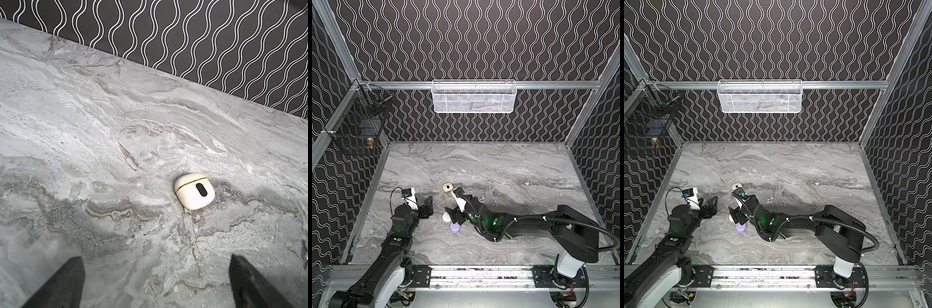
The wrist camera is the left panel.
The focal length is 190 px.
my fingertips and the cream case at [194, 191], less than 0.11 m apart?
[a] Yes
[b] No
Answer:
b
